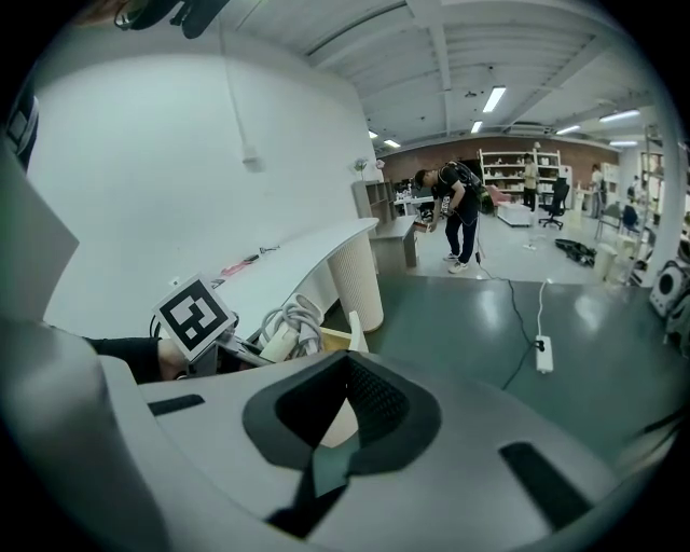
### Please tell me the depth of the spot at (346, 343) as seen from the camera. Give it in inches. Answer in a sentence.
From where the picture was taken, the spot at (346, 343) is about 15.0 inches away.

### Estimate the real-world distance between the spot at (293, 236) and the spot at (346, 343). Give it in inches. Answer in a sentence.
The vector from the spot at (293, 236) to the spot at (346, 343) has a length of 33.9 inches.

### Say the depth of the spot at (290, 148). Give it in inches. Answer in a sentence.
In this image, the depth of the spot at (290, 148) is roughly 37.3 inches.

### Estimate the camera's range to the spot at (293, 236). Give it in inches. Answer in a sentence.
The distance from the camera to the spot at (293, 236) comes out to 41.2 inches.

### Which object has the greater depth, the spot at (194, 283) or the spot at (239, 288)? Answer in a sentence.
Of the spot at (194, 283) and the spot at (239, 288), the more remote from the camera is the spot at (239, 288).

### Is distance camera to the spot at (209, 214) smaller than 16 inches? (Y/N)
N

